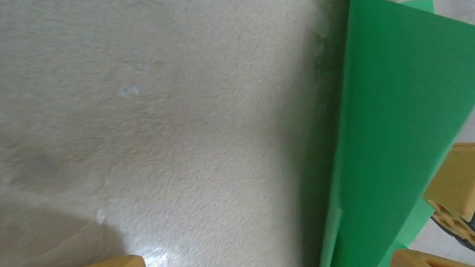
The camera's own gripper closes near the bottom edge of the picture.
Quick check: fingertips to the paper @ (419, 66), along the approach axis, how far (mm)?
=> 50 millimeters or so.
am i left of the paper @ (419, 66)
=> yep
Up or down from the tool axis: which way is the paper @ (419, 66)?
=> It's up in the gripper's frame.
